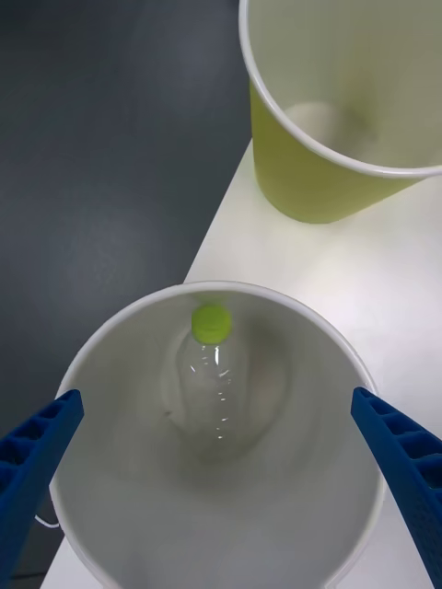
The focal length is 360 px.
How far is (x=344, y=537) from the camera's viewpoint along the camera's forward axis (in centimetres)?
22.1

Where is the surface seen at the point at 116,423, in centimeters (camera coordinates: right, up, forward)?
(-8.4, -10.3, 29.2)

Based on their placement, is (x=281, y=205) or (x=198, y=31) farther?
(x=198, y=31)

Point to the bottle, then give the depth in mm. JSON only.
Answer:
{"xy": [215, 386], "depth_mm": 389}

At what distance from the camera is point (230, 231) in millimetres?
451

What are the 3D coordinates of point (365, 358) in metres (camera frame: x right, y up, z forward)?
(0.178, -0.076, 0.440)

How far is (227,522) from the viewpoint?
0.291m

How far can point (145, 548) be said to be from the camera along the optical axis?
9.67 inches

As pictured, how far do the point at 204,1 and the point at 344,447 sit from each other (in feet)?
1.831

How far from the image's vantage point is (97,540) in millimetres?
224

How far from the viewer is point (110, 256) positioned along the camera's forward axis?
0.462 metres

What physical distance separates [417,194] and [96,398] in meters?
0.437

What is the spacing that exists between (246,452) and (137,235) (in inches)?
11.38

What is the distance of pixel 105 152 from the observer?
1.546ft

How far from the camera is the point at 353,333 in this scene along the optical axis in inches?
17.40

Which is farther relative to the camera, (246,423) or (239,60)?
(239,60)

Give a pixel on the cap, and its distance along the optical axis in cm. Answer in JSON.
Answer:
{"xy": [212, 322], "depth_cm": 28.1}

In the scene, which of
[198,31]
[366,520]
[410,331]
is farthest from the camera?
[198,31]

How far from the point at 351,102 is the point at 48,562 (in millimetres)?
670
